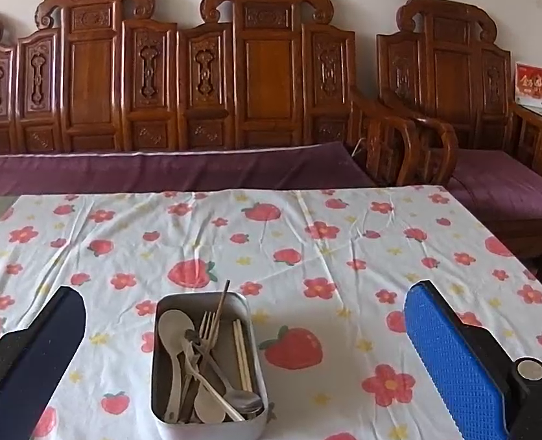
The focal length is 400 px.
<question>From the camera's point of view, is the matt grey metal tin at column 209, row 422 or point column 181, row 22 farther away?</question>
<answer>Point column 181, row 22.</answer>
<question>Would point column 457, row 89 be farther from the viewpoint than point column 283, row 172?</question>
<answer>yes</answer>
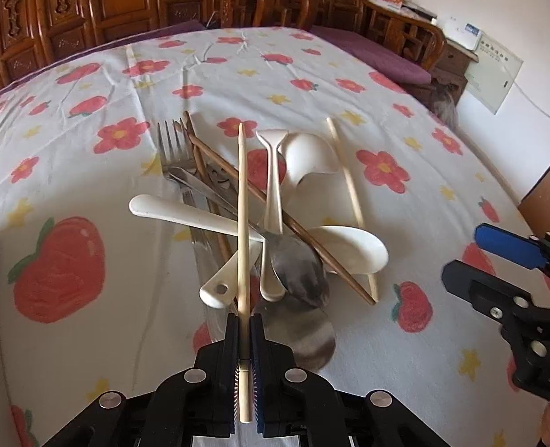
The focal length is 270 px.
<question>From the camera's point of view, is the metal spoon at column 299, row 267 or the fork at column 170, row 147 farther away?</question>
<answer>The fork.</answer>
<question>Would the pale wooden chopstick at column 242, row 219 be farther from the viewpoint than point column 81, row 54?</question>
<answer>no</answer>
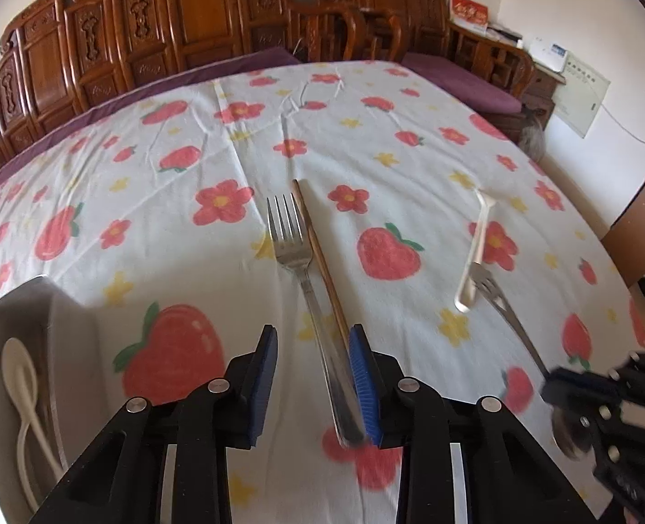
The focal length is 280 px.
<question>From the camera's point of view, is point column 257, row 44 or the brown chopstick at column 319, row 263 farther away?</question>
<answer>Point column 257, row 44.</answer>
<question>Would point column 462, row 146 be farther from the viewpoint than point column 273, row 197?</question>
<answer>yes</answer>
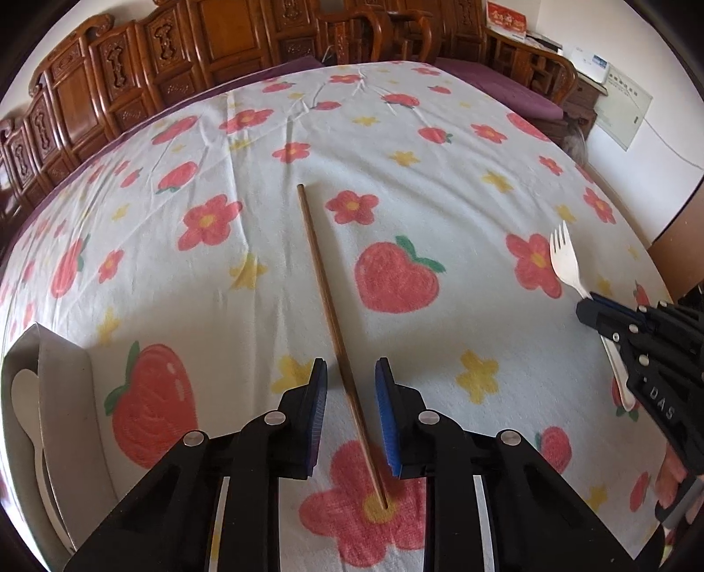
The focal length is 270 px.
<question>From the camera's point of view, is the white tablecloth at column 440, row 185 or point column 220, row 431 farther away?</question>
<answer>The white tablecloth at column 440, row 185.</answer>
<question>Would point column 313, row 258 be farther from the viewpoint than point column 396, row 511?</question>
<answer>yes</answer>
